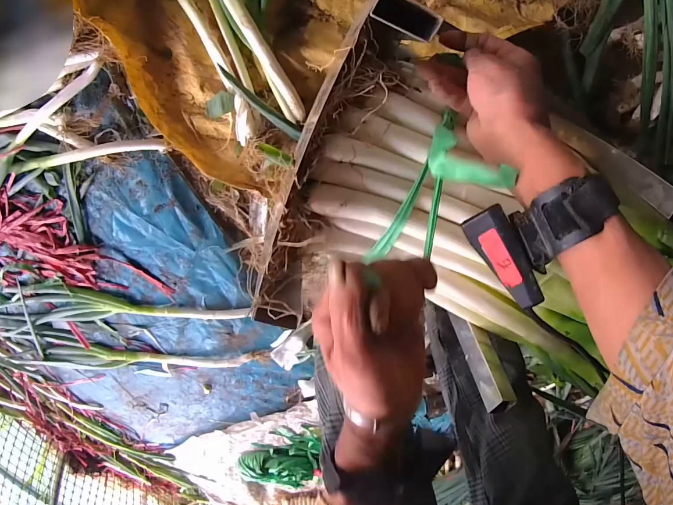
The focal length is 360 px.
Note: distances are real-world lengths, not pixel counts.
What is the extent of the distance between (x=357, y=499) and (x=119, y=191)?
0.630m

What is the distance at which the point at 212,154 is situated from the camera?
0.570 metres

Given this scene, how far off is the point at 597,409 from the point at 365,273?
16.4 cm

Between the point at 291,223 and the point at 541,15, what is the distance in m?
0.540

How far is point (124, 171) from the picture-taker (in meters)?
0.558

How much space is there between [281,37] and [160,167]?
295mm

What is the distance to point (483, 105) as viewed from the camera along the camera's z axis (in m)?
0.200

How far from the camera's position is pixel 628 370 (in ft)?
0.442

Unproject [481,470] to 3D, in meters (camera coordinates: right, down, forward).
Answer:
(0.190, 0.307, 0.403)

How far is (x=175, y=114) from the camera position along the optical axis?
0.522m

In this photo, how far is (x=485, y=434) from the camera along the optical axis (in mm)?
419

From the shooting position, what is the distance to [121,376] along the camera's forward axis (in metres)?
0.857

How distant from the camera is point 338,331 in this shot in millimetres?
193

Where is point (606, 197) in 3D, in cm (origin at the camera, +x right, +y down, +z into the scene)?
(14.2, -3.2, 15.0)

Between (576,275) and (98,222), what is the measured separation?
0.765 m

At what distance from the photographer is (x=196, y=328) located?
0.775m

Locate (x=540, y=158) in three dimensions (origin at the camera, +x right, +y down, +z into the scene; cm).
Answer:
(11.5, -5.6, 17.7)

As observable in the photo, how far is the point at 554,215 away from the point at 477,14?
1.494ft
